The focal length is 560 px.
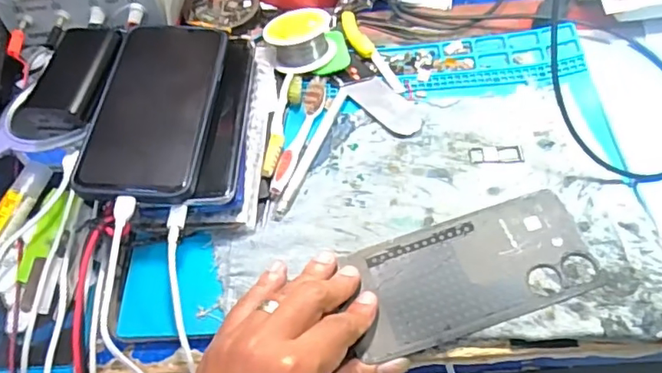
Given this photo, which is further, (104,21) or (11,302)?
(104,21)

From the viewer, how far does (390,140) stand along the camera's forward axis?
42.8 cm

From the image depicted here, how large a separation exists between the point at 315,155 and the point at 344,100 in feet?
0.193

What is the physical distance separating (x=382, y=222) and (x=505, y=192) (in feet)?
0.297

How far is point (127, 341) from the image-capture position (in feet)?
1.173

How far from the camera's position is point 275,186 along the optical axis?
401mm

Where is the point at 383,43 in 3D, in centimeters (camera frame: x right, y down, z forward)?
(4.7, -12.8, 50.0)

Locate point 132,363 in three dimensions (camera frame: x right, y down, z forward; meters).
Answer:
(-0.124, 0.110, 0.345)

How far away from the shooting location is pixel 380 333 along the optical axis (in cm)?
34.2

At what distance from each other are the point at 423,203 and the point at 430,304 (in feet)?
0.251

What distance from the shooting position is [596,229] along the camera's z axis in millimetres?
368

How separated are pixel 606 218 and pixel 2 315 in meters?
0.410

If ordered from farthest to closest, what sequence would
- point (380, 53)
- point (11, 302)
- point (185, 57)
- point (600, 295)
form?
point (380, 53) > point (185, 57) > point (11, 302) > point (600, 295)

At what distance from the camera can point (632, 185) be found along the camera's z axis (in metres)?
0.384

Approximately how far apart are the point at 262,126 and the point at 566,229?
22.9 cm

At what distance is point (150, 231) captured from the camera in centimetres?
39.5

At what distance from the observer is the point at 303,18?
455 millimetres

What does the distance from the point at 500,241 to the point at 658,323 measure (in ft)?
0.330

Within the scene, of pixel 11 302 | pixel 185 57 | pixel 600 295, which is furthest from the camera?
pixel 185 57

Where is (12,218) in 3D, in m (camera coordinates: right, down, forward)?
(-0.229, 0.023, 0.399)

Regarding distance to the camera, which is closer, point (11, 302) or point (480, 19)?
point (11, 302)

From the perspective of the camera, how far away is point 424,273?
1.187 ft
